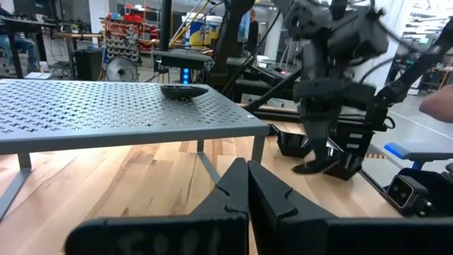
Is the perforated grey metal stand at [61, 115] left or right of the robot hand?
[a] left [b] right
a
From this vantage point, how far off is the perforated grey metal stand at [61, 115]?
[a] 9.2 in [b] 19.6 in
a
